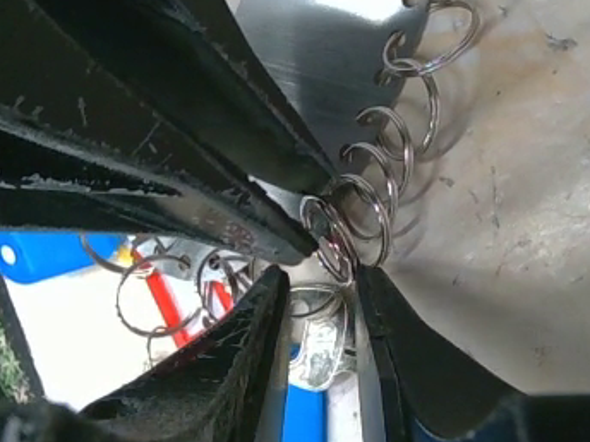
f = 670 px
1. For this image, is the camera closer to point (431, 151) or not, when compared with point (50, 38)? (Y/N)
N
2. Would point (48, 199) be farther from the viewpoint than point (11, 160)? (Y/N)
Y
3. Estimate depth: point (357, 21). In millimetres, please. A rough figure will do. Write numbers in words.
one hundred sixty-one millimetres
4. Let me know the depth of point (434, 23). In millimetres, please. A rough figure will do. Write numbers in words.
one hundred forty-nine millimetres
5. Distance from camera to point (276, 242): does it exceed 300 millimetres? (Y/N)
N
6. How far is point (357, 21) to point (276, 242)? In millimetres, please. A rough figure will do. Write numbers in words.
sixty millimetres
